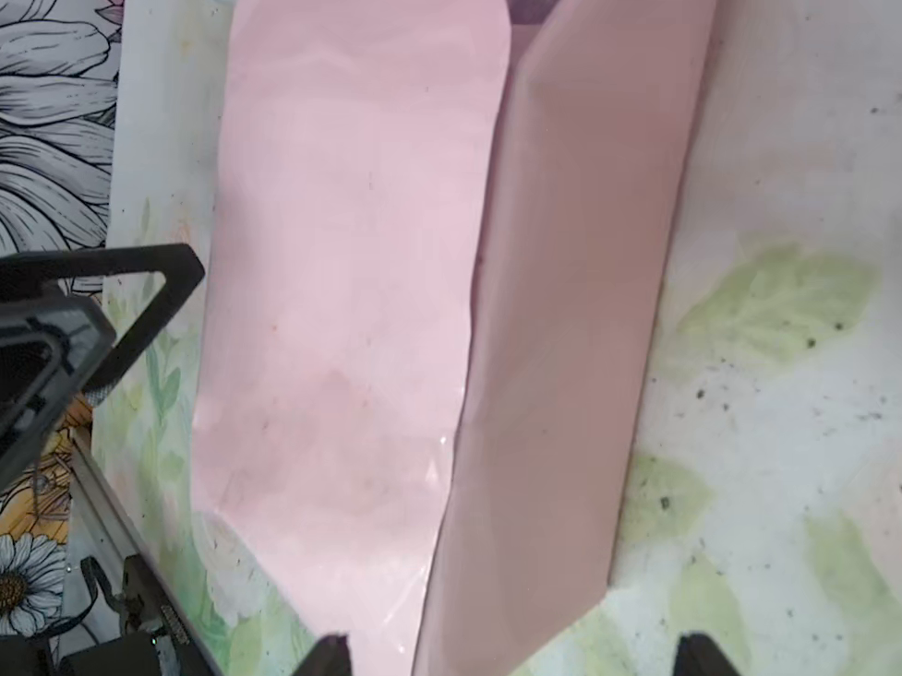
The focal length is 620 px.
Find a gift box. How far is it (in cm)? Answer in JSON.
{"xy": [457, 149], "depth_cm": 13.4}
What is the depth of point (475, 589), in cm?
14.9
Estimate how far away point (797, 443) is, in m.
0.161
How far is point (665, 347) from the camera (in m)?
0.186
